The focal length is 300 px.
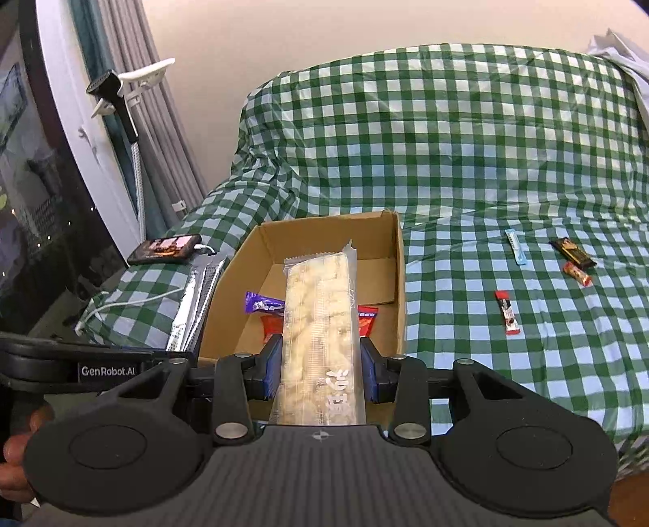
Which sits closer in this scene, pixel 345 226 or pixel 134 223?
pixel 345 226

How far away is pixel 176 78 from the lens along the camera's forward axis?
0.906m

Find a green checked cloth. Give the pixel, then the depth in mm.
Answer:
(487, 162), 645 mm

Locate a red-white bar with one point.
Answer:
(508, 312)

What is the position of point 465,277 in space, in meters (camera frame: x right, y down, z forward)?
(0.269, 0.013, 0.525)

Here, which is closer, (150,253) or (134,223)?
(150,253)

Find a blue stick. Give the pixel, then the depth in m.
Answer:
(515,245), 0.539 m

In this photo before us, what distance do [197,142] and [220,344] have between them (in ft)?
3.143

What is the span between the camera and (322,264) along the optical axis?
161mm

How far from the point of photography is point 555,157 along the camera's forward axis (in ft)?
1.858

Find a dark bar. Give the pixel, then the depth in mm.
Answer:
(572, 252), 461 mm

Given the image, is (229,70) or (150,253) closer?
(150,253)

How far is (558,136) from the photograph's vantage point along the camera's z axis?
544 mm

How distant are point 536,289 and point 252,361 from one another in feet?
1.769

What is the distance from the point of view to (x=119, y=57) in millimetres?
680

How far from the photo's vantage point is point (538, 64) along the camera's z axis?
491mm

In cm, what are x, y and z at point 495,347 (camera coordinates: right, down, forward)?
(25.8, 11.3, 39.0)

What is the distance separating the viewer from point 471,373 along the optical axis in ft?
0.264

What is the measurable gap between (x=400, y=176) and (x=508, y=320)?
0.469 metres

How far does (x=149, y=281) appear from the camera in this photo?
45.9 centimetres

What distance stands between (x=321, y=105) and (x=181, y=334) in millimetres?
717
